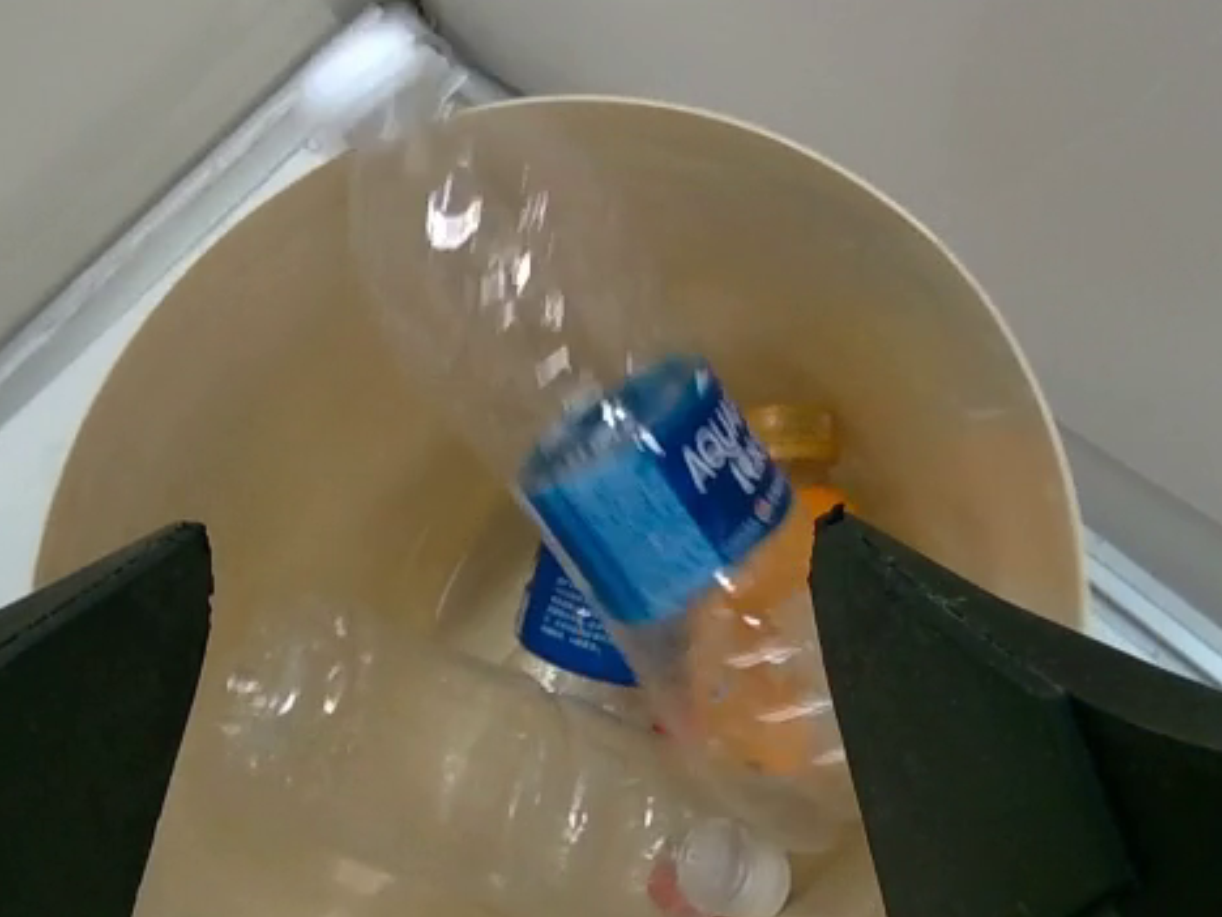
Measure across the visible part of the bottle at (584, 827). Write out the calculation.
Real size: about 18.0 cm
Edges: (228, 681), (778, 908)
Apparent size = sqrt((778 - 228)^2 + (908 - 681)^2) = 595 px
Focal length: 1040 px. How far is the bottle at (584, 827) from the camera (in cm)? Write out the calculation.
Distance from the camera = focal length * real size / apparent size = 1040 * 18.0 / 595 = 31.5 cm
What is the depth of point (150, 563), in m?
0.13
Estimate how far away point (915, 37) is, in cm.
34.8
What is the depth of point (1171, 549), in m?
0.42
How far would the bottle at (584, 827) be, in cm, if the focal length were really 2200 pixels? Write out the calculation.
Distance from the camera = focal length * real size / apparent size = 2200 * 18.0 / 595 = 66.6 cm
